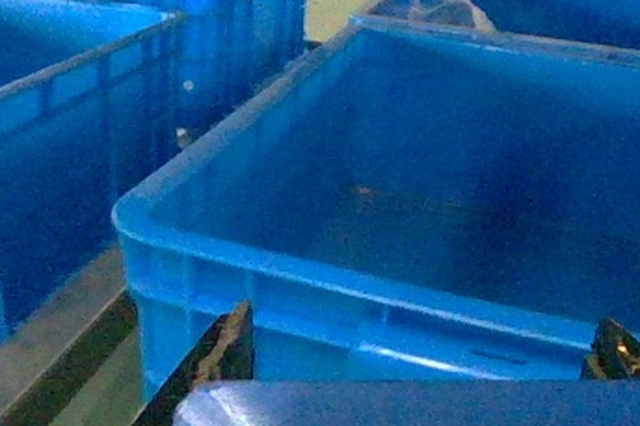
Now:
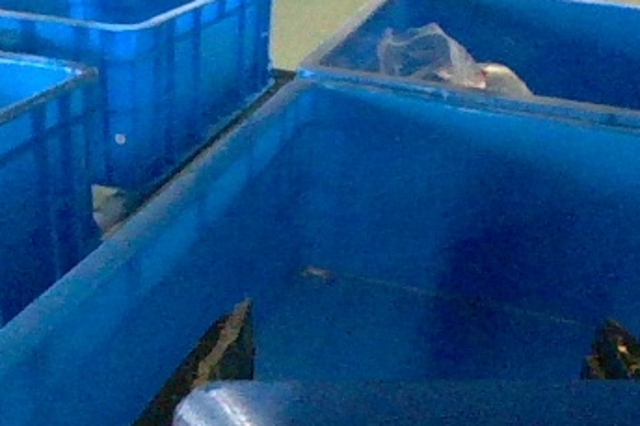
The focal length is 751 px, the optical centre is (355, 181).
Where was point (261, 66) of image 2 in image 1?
[298, 36]
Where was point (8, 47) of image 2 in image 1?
[101, 1]
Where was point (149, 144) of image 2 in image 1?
[211, 93]
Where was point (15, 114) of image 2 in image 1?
[133, 40]
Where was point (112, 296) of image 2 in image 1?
[243, 148]
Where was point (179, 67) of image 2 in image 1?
[236, 27]
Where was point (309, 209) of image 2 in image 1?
[358, 135]
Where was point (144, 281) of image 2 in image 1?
[259, 146]
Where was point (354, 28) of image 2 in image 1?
out of view
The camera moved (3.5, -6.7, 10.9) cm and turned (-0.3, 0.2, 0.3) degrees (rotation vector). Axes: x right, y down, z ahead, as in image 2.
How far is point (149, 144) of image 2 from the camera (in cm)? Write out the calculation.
Same point in image 1: (211, 93)
Lens distortion: small
Without the rotation = (211, 93) rotated by (0.3, -0.2, -0.3) degrees = (208, 90)
Disparity in x = 208 - 149 = 59 px
Pixels from centre = 208 - 355 = -147 px
Depth = (focal length * move right - pixels from centre * move ahead) / disparity = (751 * 3.5 - (-147) * 10.9) / 59 = (2628.5 - (-1602.3)) / 59 = 4230.8 / 59 = 71.7 cm
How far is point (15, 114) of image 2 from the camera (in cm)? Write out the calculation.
Same point in image 1: (133, 40)
Lens distortion: small
Without the rotation = (133, 40) rotated by (0.3, -0.2, -0.3) degrees = (129, 37)
Disparity in x = 129 - 15 = 114 px
Pixels from centre = 129 - 355 = -226 px
Depth = (focal length * move right - pixels from centre * move ahead) / disparity = (751 * 3.5 - (-226) * 10.9) / 114 = (2628.5 - (-2463.4)) / 114 = 5091.9 / 114 = 44.7 cm
